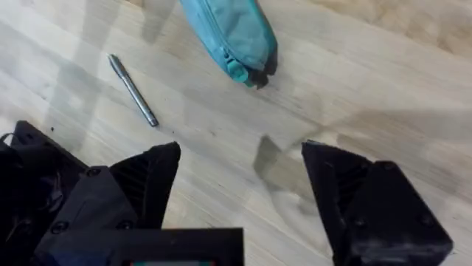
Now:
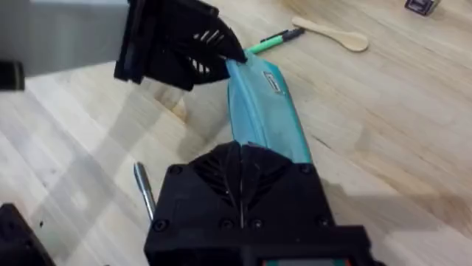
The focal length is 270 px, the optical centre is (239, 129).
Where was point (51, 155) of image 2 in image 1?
[41, 72]
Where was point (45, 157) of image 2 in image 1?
[36, 75]
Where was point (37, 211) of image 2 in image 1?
[46, 120]
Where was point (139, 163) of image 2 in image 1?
[112, 56]
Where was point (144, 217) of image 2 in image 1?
[130, 99]
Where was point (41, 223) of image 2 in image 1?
[52, 128]
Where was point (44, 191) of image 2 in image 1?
[45, 103]
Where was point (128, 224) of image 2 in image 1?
[119, 109]
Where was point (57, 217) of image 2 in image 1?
[63, 120]
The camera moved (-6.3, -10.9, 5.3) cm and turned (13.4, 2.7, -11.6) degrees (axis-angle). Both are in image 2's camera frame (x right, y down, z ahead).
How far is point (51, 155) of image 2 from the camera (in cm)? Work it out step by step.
In image 1: (41, 72)
Lens distortion: small
Corrected for the turn = (41, 72) rotated by (-13.4, -2.7, 11.6) degrees = (38, 95)
Parallax in y = 95 - 155 = -60 px
Pixels from centre = 95 - 129 = -34 px
Depth = (focal length * move down - pixels from centre * move ahead) / parallax = (270 * (-10.9) - (-34) * 5.3) / (-60) = (-2943 - (-180.2)) / (-60) = -2762.8 / (-60) = 46.0 cm
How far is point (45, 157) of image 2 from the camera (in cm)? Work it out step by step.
In image 1: (36, 75)
Lens distortion: small
Corrected for the turn = (36, 75) rotated by (-13.4, -2.7, 11.6) degrees = (32, 97)
Parallax in y = 97 - 157 = -60 px
Pixels from centre = 97 - 129 = -32 px
Depth = (focal length * move down - pixels from centre * move ahead) / parallax = (270 * (-10.9) - (-32) * 5.3) / (-60) = (-2943 - (-169.6)) / (-60) = -2773.4 / (-60) = 46.2 cm
